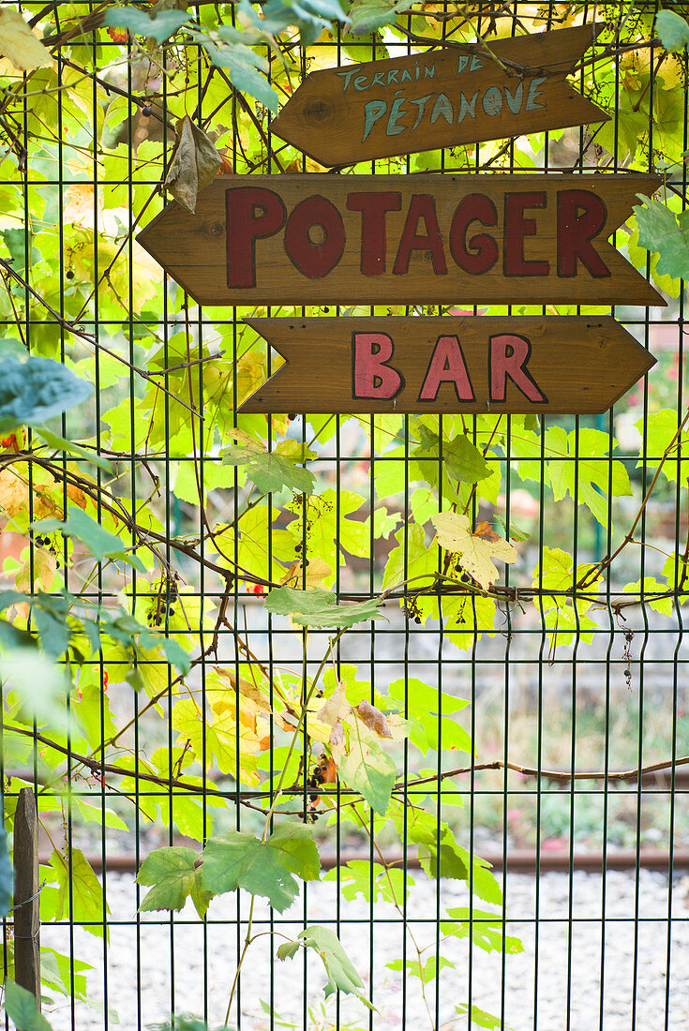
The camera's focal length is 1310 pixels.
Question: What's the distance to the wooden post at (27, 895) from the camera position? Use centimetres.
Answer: approx. 186.8 cm

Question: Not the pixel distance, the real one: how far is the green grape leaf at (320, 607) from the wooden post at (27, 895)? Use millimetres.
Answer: approx. 588 mm

